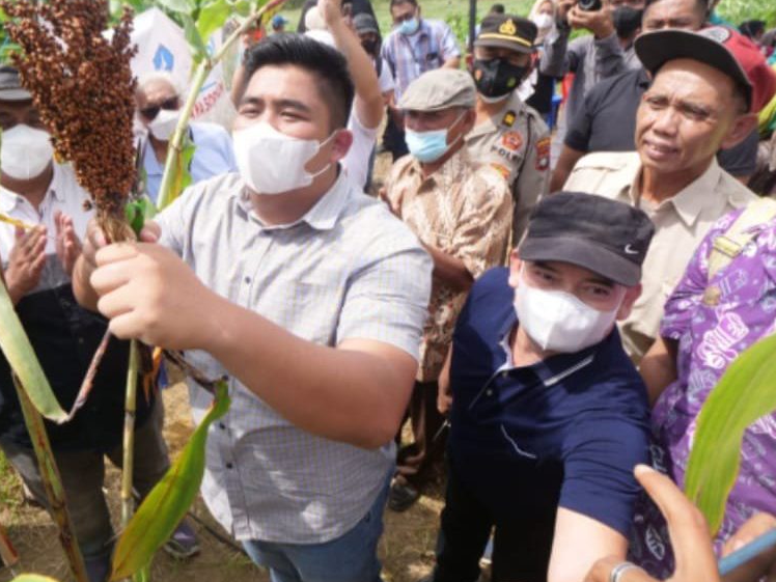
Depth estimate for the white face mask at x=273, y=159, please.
~1.060 m
